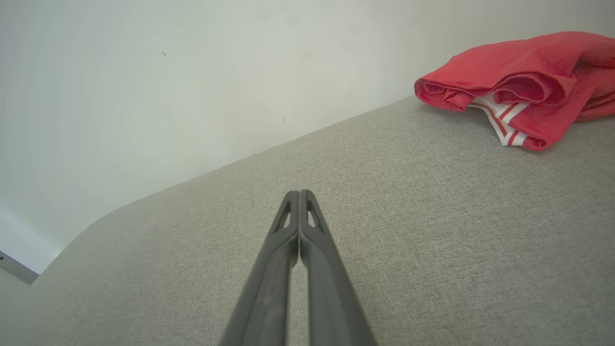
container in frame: NO
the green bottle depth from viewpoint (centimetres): no green bottle in view
